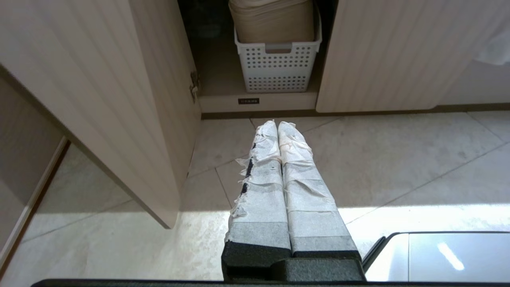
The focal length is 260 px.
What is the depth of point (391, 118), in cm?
92.4
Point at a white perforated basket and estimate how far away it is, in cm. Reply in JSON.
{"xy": [277, 64], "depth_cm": 81.1}
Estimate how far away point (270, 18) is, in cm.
71.5
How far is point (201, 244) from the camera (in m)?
0.705
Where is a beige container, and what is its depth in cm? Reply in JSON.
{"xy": [271, 21], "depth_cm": 72.2}
